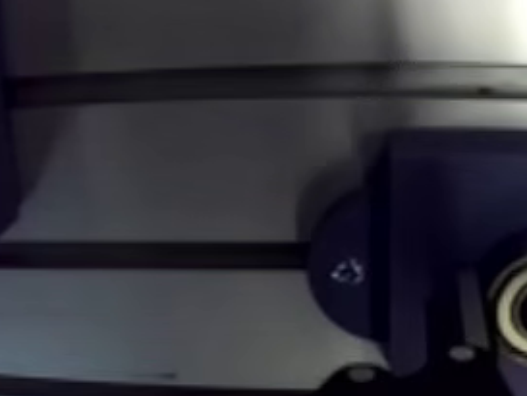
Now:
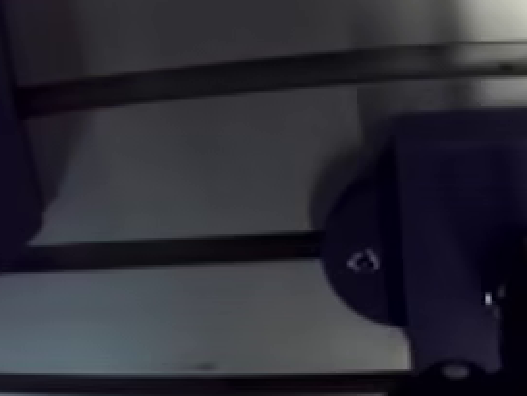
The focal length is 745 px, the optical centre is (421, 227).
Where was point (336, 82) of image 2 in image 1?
[321, 94]
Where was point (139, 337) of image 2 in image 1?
[104, 341]
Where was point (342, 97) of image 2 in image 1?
[333, 110]
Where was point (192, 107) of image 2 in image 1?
[177, 109]
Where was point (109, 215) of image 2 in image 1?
[85, 213]
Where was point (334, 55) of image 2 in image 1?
[321, 68]
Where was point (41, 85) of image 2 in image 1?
[30, 78]
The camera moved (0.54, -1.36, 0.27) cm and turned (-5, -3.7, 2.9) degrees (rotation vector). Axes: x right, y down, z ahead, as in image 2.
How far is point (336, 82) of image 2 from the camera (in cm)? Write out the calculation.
In image 1: (321, 94)
Lens distortion: small
Corrected for the turn = (321, 94) rotated by (5, 3.7, -2.9) degrees = (360, 31)
Disparity in y = 31 - 82 = -51 px
Pixels from centre = 31 - 227 = -196 px
Depth = (focal length * move down - pixels from centre * move ahead) / disparity = (745 * (-1.36) - (-196) * 0.27) / (-51) = (-1013.2 - (-52.92)) / (-51) = -960.28 / (-51) = 18.8 cm
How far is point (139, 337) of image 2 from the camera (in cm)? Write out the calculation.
In image 1: (104, 341)
Lens distortion: too large to triangulate
Estimated depth ~ 22.2 cm
